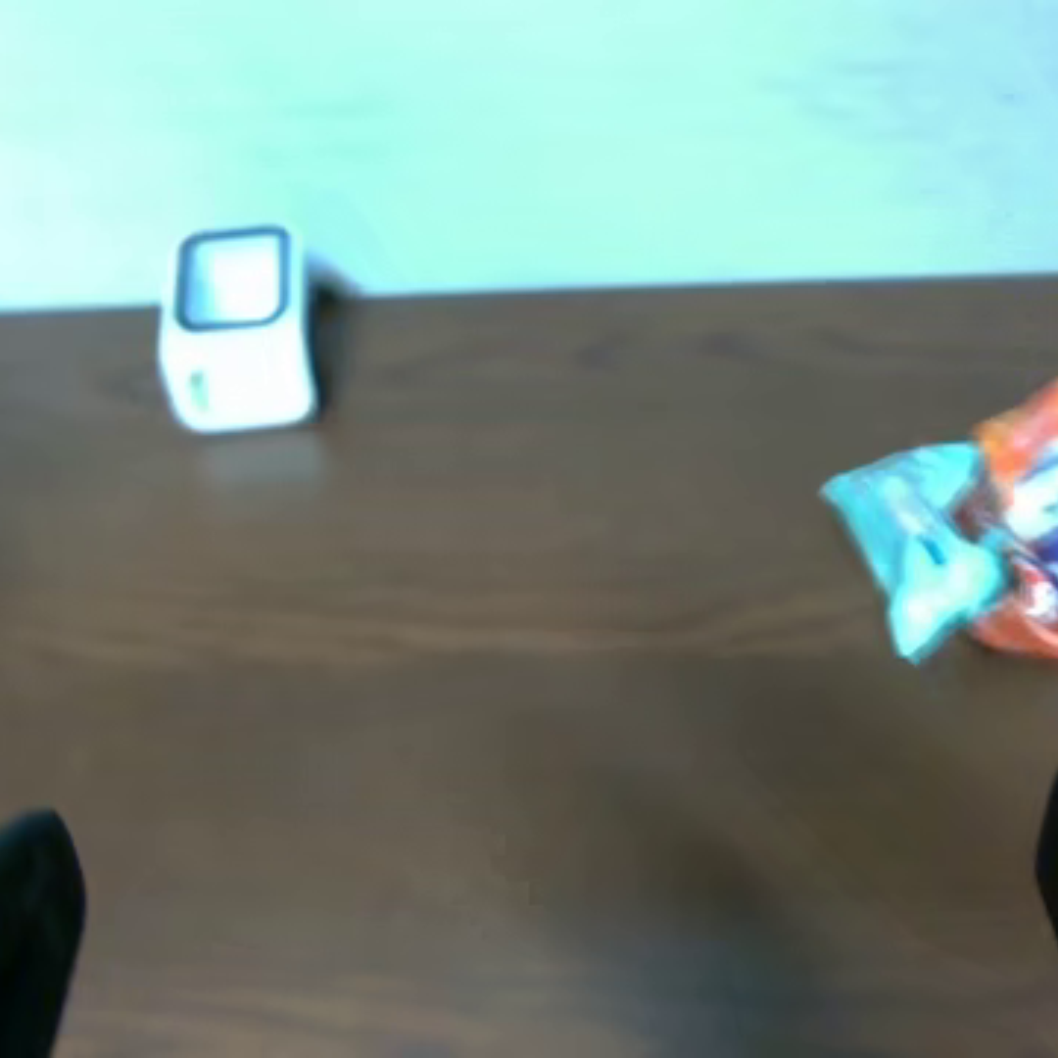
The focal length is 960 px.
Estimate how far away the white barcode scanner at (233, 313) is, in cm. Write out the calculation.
Actual size: about 13.3 cm
Endpoints: (229, 231), (241, 431)
Size in pixels = sqrt((241 - 229)^2 + (431 - 231)^2) = 200 px
Distance = focal length * actual size / size in pixels = 960 * 13.3 / 200 = 63.8 cm
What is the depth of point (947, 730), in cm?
42.9
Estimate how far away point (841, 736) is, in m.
0.43
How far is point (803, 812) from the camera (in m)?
0.41
